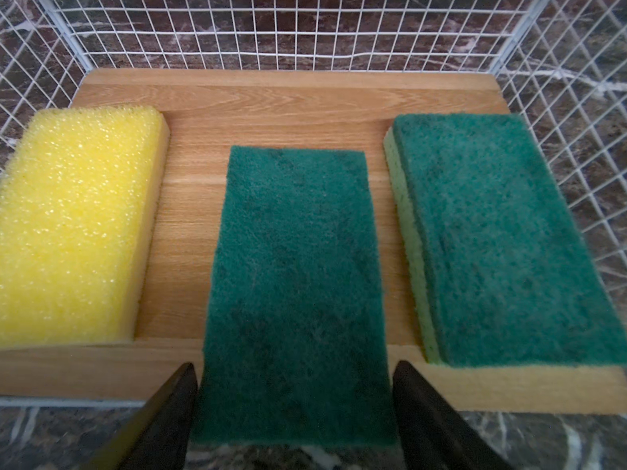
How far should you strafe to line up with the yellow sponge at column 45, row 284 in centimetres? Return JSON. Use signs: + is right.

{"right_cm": -10.0}

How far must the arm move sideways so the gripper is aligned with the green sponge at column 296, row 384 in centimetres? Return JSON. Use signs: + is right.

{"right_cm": 0.1}

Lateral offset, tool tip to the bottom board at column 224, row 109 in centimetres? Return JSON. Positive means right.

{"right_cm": -4.6}

